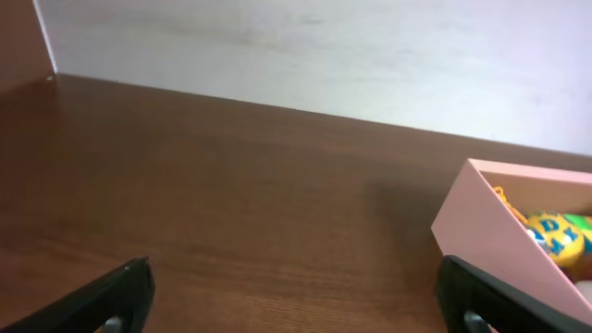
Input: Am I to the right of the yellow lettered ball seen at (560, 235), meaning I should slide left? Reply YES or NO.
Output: NO
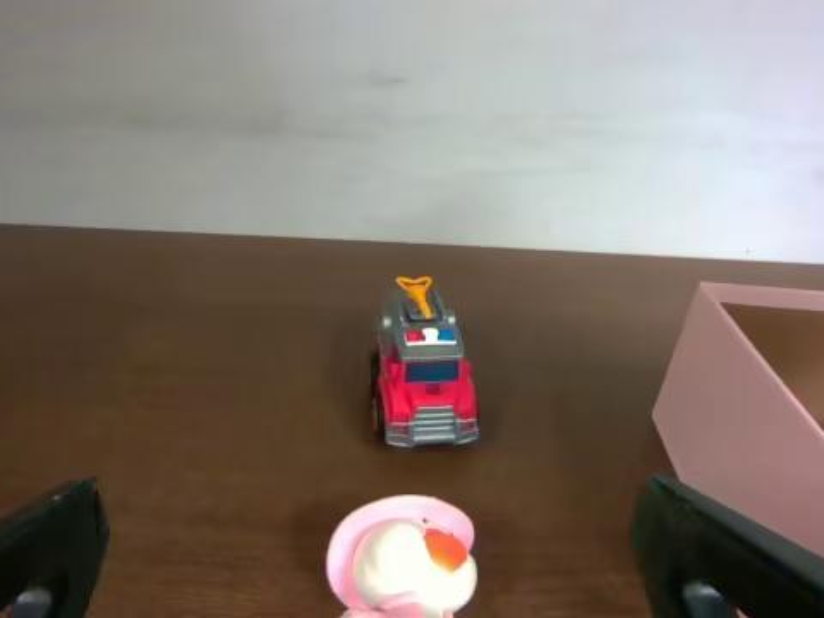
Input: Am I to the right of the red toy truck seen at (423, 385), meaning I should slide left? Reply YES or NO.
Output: NO
